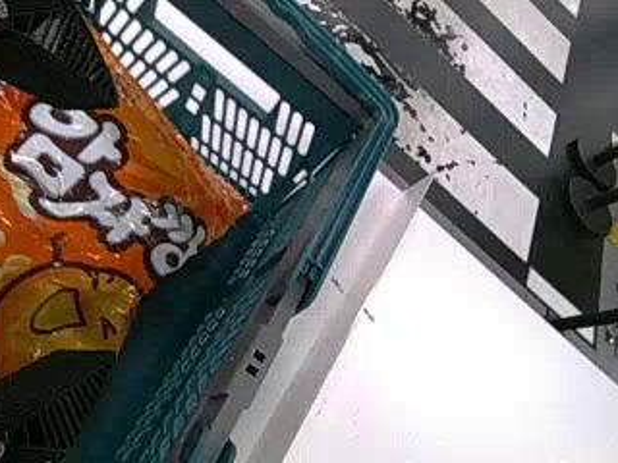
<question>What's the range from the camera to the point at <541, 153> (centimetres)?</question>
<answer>223.1</answer>
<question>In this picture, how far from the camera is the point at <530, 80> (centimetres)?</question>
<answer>246.5</answer>
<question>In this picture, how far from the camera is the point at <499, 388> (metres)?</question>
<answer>0.415</answer>
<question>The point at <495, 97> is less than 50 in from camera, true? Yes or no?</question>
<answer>No.</answer>
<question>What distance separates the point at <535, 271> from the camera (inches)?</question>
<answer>72.5</answer>
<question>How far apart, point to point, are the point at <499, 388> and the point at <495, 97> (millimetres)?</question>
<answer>2108</answer>
